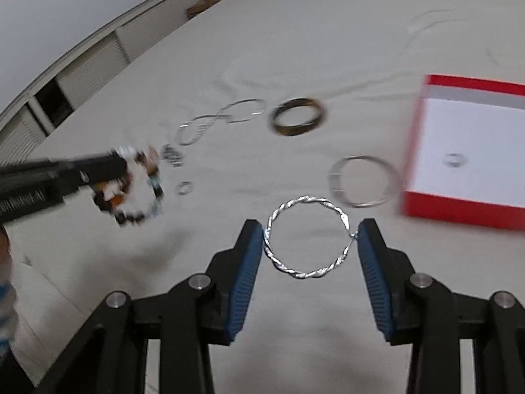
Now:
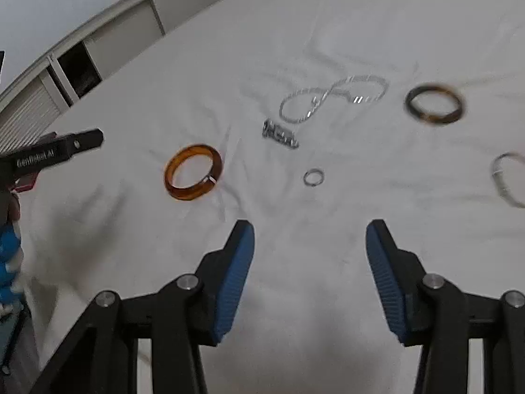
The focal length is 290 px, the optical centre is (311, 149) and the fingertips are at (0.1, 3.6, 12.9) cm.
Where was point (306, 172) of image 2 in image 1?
[180, 184]
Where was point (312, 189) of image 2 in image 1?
[181, 197]
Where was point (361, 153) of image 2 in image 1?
[222, 166]
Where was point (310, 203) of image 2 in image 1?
[178, 209]
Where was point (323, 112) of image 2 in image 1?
[207, 134]
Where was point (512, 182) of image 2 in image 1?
[349, 184]
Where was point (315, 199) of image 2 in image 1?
[182, 206]
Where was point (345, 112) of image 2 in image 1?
[223, 132]
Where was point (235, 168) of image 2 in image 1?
[140, 184]
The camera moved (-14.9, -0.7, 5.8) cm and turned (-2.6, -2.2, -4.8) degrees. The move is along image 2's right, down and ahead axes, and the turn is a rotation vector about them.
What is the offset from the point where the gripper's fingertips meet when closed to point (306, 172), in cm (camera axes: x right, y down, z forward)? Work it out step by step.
Match in image 1: (180, 184)
Lens distortion: too large to triangulate
Depth ≈ 28.8 cm
Right of the camera = (x − centre x) × depth ÷ focal length = (306 − 311) × 28.8 ÷ 290 = -0.5 cm
Down from the camera = (y − centre y) × depth ÷ focal length = (172 − 149) × 28.8 ÷ 290 = 2.3 cm
From the fingertips = (right, down, depth) − fingertips = (-0.5, 2.3, 28.8) − (0.1, 3.6, 12.9) = (-0.6, -1.3, 15.9) cm
Between the fingers? no
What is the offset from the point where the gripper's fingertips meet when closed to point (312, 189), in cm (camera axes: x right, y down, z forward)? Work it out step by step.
Match in image 1: (181, 197)
Lens distortion: too large to triangulate
Depth ≈ 27.2 cm
Right of the camera = (x − centre x) × depth ÷ focal length = (312 − 311) × 27.2 ÷ 290 = 0.1 cm
Down from the camera = (y − centre y) × depth ÷ focal length = (189 − 149) × 27.2 ÷ 290 = 3.8 cm
From the fingertips = (right, down, depth) − fingertips = (0.1, 3.8, 27.2) − (0.1, 3.6, 12.9) = (0.0, 0.2, 14.3) cm
Between the fingers? no
